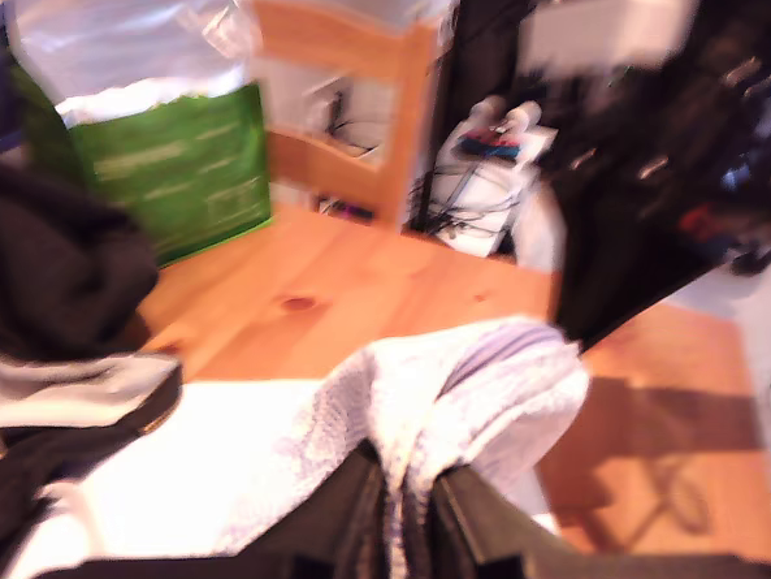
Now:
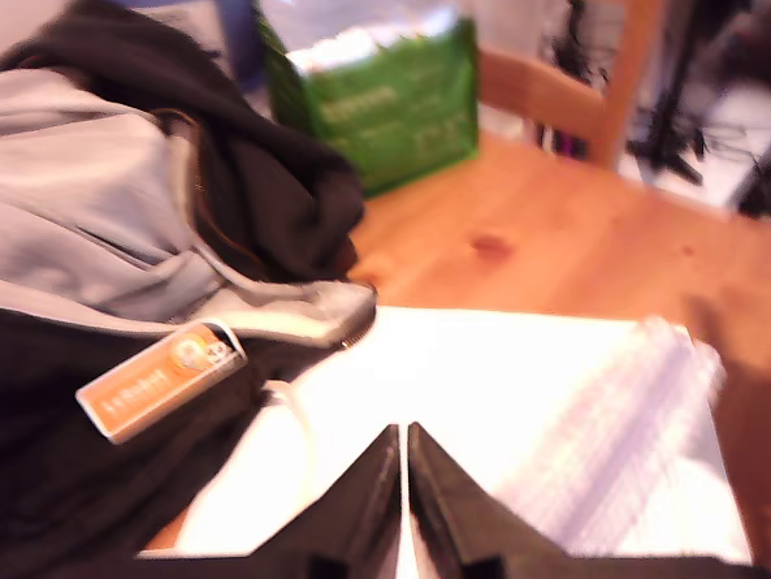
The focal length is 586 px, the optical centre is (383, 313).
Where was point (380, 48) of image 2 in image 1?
[161, 105]
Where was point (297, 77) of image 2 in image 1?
[64, 132]
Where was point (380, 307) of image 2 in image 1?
[185, 383]
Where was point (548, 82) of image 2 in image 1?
[328, 157]
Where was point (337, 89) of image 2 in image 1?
[114, 145]
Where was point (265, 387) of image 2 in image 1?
[43, 494]
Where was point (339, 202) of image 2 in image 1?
[126, 264]
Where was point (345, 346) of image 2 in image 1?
[145, 431]
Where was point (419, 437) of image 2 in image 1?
moved
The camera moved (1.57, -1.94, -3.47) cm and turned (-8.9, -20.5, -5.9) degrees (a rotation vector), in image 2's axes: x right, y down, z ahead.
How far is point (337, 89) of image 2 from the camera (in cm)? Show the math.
In image 1: (114, 145)
Lens distortion: small
Without the rotation = (114, 145) rotated by (8.9, 20.5, 5.9) degrees = (354, 44)
Shift in y = 44 − 89 = -45 px
Pixels from centre = 44 − 313 = -269 px
Depth = (focal length × move down − pixels from centre × move ahead) / shift = (586 × (-1.94) − (-269) × (-3.47)) / (-45) = (-1136.84 − 933.43) / (-45) = -2070.27 / (-45) = 46.0 cm
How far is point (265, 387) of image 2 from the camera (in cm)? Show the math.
In image 1: (43, 494)
Lens distortion: small
Without the rotation = (43, 494) rotated by (8.9, 20.5, 5.9) degrees = (280, 361)
Shift in y = 361 − 387 = -26 px
Pixels from centre = 361 − 313 = 48 px
Depth = (focal length × move down − pixels from centre × move ahead) / shift = (586 × (-1.94) − 48 × (-3.47)) / (-26) = (-1136.84 − (-166.56)) / (-26) = -970.28 / (-26) = 37.3 cm
